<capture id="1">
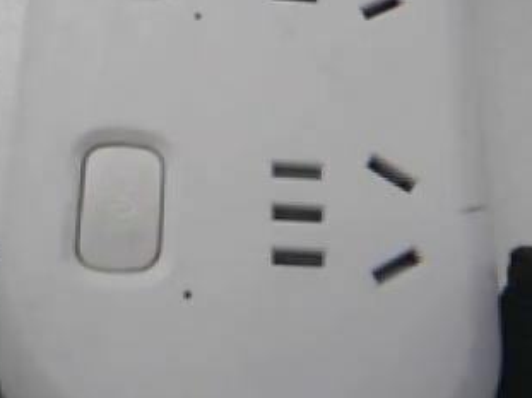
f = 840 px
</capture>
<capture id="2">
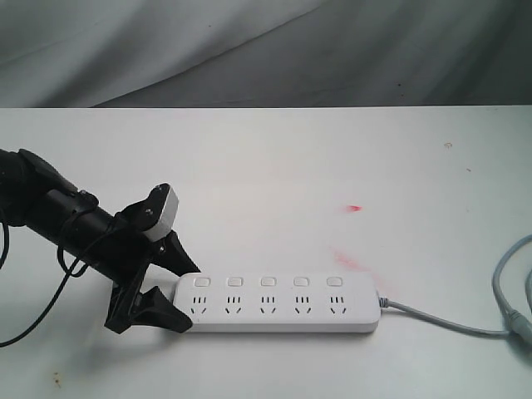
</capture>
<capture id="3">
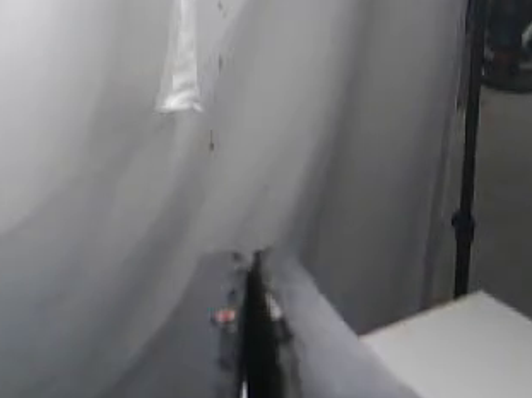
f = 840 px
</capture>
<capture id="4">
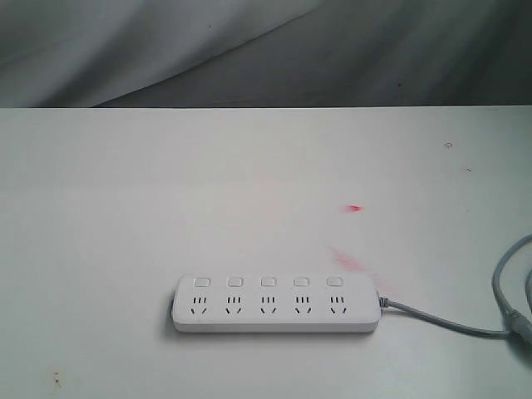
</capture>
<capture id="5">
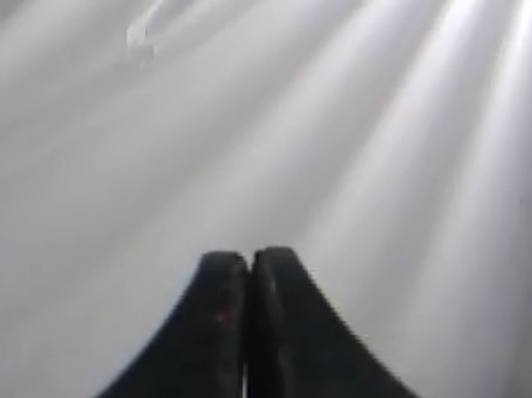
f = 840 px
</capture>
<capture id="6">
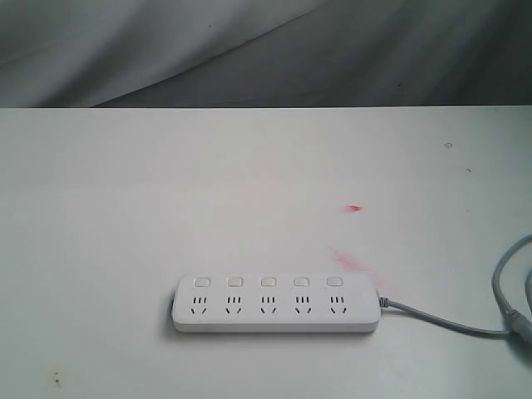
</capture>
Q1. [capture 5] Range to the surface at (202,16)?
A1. 39.8 in

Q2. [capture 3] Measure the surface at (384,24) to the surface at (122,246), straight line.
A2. 20.6 in

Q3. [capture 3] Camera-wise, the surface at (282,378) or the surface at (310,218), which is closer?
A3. the surface at (282,378)

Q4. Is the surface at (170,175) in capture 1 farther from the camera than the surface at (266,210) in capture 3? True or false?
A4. false

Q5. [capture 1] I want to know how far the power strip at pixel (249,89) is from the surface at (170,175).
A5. 0.7 in

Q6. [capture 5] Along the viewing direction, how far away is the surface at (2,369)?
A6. 36.2 in

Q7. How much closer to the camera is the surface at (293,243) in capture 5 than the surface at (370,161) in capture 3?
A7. 13.9 in

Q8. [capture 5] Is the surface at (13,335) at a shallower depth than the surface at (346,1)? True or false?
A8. true

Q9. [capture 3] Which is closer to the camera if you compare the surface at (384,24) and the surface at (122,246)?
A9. the surface at (122,246)

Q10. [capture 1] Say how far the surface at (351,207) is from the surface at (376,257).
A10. 0.3 in

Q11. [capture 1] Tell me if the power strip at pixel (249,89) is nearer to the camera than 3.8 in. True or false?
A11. false

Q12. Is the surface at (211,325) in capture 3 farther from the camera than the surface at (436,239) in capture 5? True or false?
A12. false

